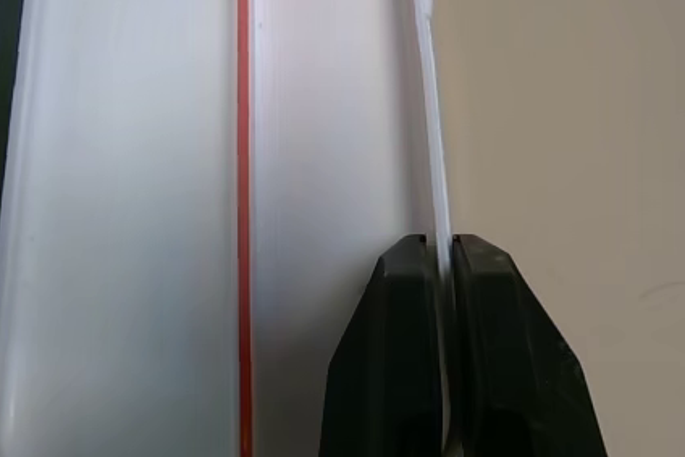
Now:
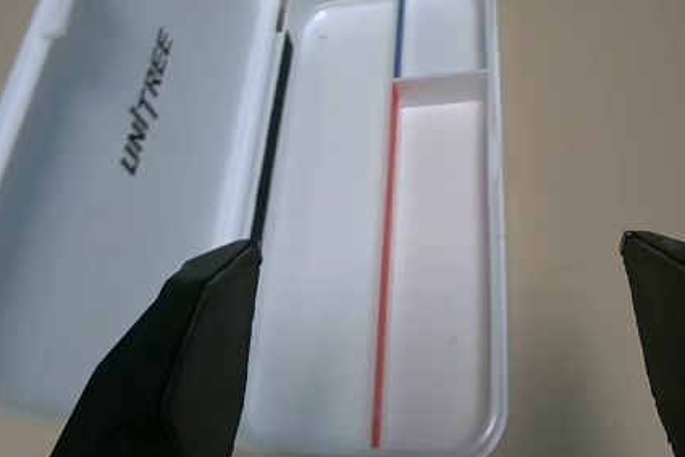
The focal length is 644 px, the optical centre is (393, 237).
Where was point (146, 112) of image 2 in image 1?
out of view
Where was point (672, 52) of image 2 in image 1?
out of view
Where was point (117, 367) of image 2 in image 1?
on the gripper
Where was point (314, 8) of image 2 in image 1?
out of view
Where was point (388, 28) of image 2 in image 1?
out of view
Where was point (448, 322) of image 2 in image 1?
hidden
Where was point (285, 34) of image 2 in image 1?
out of view
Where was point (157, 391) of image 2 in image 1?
on the gripper
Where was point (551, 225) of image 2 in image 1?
out of view
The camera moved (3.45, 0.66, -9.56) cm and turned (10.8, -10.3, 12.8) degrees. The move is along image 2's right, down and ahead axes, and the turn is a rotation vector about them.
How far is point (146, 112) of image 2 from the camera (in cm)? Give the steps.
In image 1: out of view, so can't triangulate
Estimated depth ≈ 19.6 cm
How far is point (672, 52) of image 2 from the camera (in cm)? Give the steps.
In image 1: out of view, so can't triangulate
Estimated depth ≈ 23.6 cm
